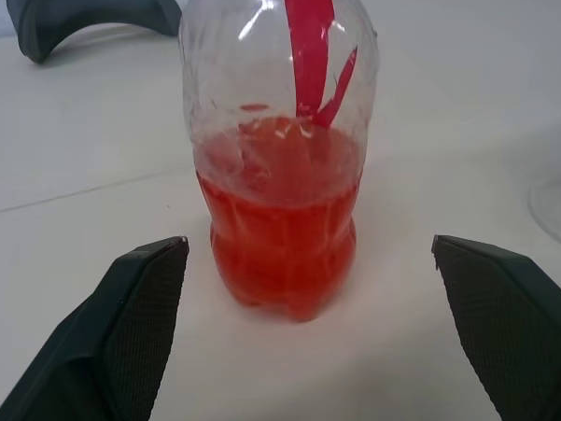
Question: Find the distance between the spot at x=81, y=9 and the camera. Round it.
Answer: I'd say 38 cm.

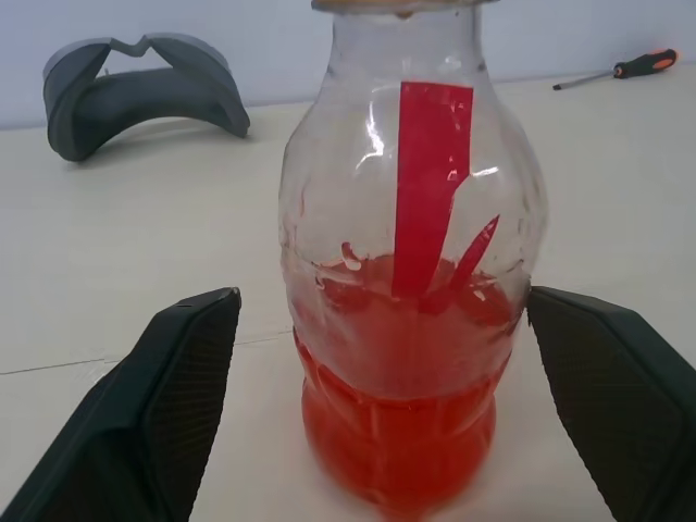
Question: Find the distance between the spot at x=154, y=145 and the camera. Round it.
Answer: I'd say 41 cm.

